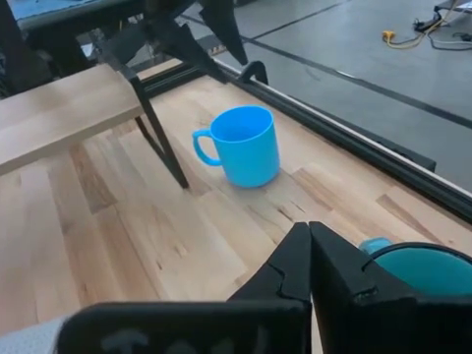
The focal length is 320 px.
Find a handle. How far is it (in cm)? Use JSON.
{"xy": [210, 161], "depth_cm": 47.9}
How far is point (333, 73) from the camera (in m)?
2.504
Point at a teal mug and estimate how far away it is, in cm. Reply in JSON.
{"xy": [438, 270], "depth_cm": 24.1}
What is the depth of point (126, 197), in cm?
48.6
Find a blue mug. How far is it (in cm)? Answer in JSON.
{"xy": [241, 132], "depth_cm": 46.2}
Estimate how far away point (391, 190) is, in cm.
41.8
